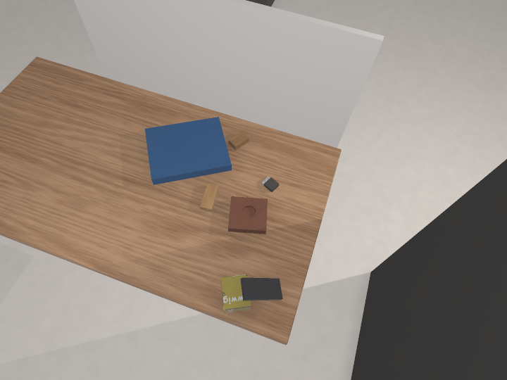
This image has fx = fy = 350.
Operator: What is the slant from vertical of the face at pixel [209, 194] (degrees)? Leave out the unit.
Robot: 90
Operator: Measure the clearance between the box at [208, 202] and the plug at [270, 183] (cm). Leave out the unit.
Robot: 10.6
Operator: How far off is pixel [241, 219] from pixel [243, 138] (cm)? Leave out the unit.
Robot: 23.4
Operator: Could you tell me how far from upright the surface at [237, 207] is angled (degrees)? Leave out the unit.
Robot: 90
